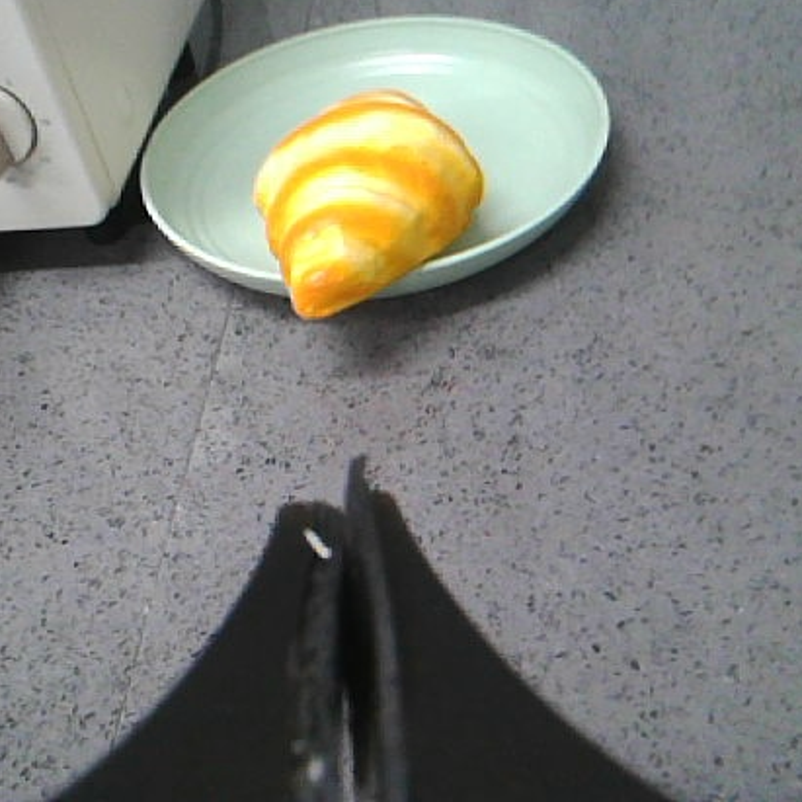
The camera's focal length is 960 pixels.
Please estimate how far the plate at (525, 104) lies ahead of the gripper tips along its pointing axis. -> 13 inches
Shift needed to aim at the plate, excluding any forward motion? -> right: 3 inches and up: 0 inches
